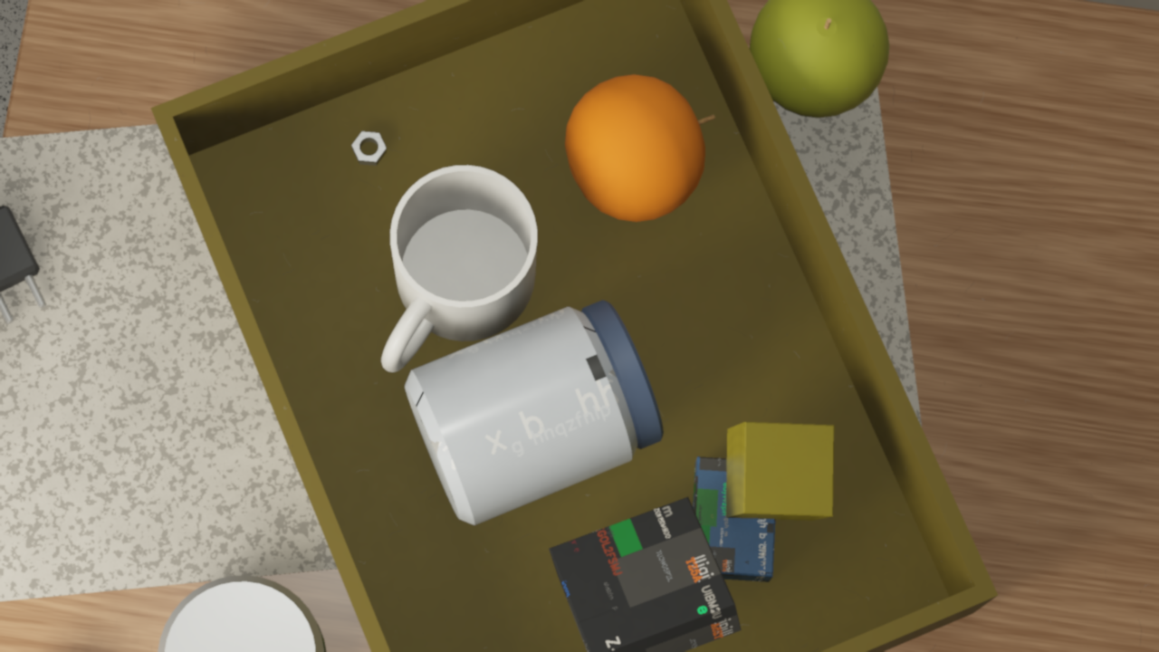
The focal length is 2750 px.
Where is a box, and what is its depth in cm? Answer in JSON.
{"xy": [646, 584], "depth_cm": 138.6}
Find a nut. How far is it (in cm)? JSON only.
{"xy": [368, 139], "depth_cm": 149.4}
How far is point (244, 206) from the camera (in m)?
1.489
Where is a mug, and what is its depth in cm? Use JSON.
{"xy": [460, 259], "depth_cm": 148.2}
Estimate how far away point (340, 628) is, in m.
1.444
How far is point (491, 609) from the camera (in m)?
1.444
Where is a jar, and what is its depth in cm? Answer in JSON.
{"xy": [534, 410], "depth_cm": 138.1}
